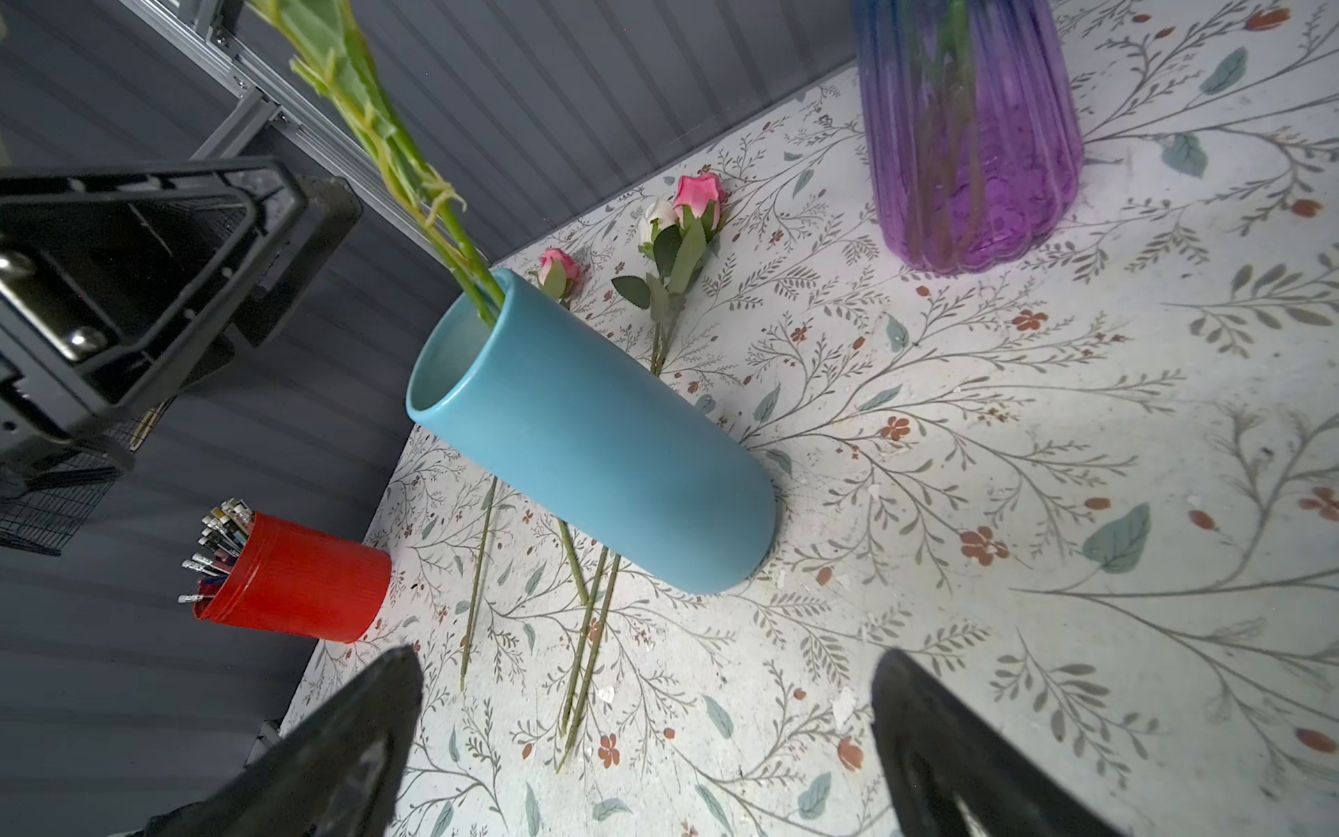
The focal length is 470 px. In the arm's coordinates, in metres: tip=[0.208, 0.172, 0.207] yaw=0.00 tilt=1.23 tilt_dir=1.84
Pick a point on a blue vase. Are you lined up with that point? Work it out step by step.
Blue vase: pixel (532, 396)
Where the gripper would land, going straight down: (894, 748)
Gap right in the picture ≈ -0.053 m
Gap up in the picture ≈ 0.098 m
Picture right, in the arm's axes = (cos(yaw), sin(yaw)) = (cos(0.00), sin(0.00)) = (1.000, 0.000)
Picture up, in the arm's axes = (-sin(yaw), cos(yaw)) = (0.000, 1.000)
Move = gap right × picture right + gap up × picture up = -0.053 × (1.000, 0.000) + 0.098 × (0.000, 1.000) = (-0.053, 0.098) m
Target = tip + move = (0.208, 0.172) + (-0.053, 0.098) = (0.155, 0.270) m
Distance to move = √((-0.053)² + 0.098²) = 0.111 m
Lined up (within 0.02 m)? 0.111 ≥ 0.02, so no
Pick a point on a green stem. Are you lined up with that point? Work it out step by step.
Green stem: pixel (462, 681)
Where the gripper would land, going straight down: (894, 748)
Gap right in the picture ≈ -0.345 m
Gap up in the picture ≈ 0.066 m
Picture right, in the arm's axes = (cos(yaw), sin(yaw)) = (cos(0.00), sin(0.00)) = (1.000, 0.000)
Picture up, in the arm's axes = (-sin(yaw), cos(yaw)) = (0.000, 1.000)
Move = gap right × picture right + gap up × picture up = -0.345 × (1.000, 0.000) + 0.066 × (0.000, 1.000) = (-0.345, 0.066) m
Target = tip + move = (0.208, 0.172) + (-0.345, 0.066) = (-0.137, 0.238) m
Distance to move = √((-0.345)² + 0.066²) = 0.351 m
Lined up (within 0.02 m)? 0.351 ≥ 0.02, so no
